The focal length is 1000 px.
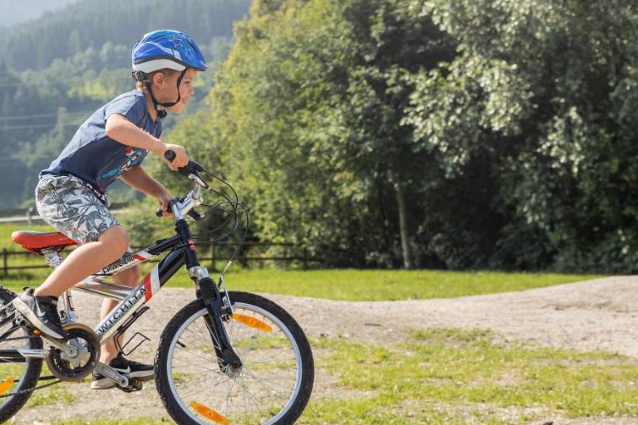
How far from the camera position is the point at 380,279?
26.6 m

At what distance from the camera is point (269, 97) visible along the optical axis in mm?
36115

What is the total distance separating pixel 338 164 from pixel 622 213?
354 inches

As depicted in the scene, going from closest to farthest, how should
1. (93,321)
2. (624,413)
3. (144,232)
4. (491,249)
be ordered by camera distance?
(624,413) → (93,321) → (491,249) → (144,232)

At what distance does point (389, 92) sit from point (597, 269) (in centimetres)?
849

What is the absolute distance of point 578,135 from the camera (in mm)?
26249

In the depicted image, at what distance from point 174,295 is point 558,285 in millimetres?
8561

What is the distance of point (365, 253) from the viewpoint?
36.0 metres

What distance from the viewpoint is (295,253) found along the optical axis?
36571mm

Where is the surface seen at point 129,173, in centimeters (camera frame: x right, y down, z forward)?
(-123, -25, 640)

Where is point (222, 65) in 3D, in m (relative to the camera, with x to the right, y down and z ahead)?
(-6.89, -10.44, 70.32)

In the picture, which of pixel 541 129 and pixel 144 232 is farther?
pixel 144 232

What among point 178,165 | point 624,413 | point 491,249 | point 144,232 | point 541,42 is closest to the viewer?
point 178,165

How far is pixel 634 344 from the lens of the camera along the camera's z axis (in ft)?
45.2

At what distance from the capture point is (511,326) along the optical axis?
15390 mm

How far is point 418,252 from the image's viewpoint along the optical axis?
1338 inches

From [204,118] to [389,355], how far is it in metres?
47.0

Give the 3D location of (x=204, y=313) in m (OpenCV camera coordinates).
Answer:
(-0.69, 0.61, 6.02)

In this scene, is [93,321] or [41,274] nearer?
[93,321]

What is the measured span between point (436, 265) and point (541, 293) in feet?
49.1

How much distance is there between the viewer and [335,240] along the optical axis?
3605 centimetres

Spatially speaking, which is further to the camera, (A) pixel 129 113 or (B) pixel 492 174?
(B) pixel 492 174

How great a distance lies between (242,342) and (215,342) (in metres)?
0.16
